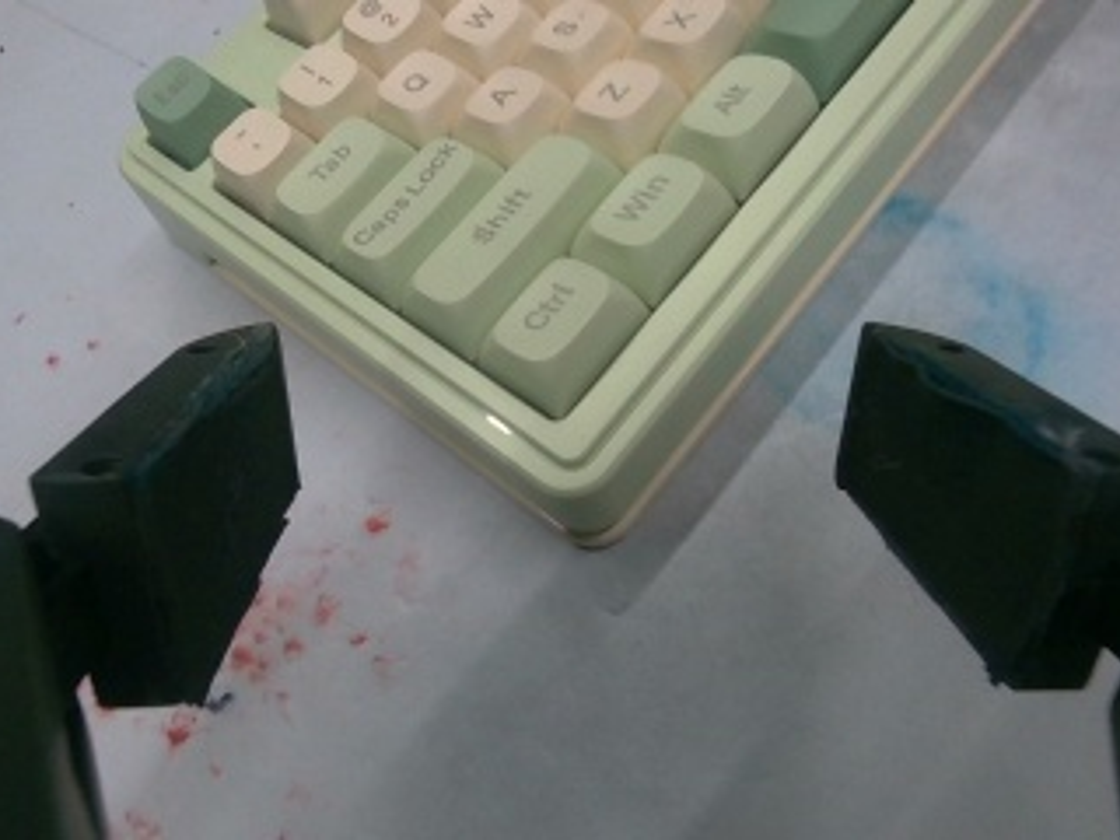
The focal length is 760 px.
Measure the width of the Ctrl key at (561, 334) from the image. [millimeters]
22 millimeters.
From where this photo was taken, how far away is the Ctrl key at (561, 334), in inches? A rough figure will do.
4 inches.
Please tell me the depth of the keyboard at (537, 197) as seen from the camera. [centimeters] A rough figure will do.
12 centimeters.
